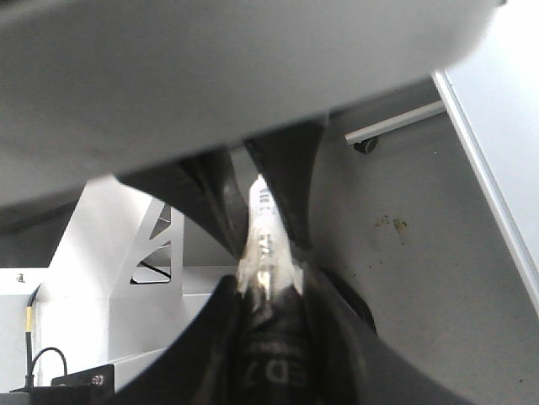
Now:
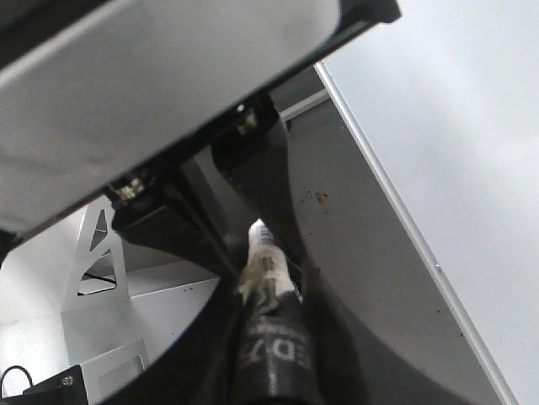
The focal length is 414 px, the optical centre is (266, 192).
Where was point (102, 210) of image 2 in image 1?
hidden
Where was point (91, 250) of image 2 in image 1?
[151, 238]
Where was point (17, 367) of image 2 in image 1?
[54, 349]
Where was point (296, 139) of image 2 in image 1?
[381, 158]
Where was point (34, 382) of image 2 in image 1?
[69, 370]
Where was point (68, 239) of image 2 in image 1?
[130, 222]
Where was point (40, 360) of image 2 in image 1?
[80, 347]
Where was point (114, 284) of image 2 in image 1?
[169, 278]
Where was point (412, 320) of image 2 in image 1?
[488, 383]
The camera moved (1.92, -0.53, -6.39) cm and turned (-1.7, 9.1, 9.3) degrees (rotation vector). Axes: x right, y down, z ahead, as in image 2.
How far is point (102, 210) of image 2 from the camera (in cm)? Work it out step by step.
Match in image 1: hidden, so can't triangulate
Estimated depth ≈ 52.4 cm
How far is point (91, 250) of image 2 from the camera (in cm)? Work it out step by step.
Match in image 1: (151, 238)
Lens distortion: small
Corrected for the turn = (151, 238) rotated by (1.7, -9.1, -9.3) degrees = (86, 252)
Parallax in x = 86 − 91 = -5 px, too small to triangulate
Estimated depth ≈ 53.5 cm
